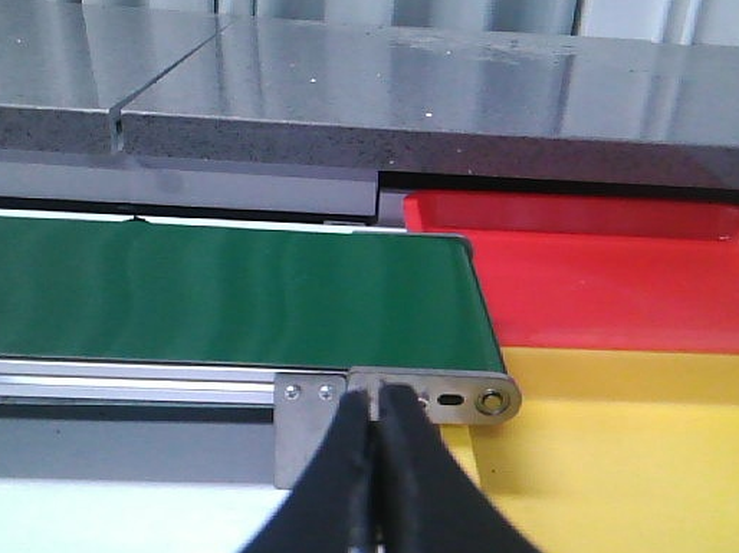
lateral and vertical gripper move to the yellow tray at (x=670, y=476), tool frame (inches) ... right: 5.9, down: 6.6
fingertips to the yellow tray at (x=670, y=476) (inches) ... 12.0
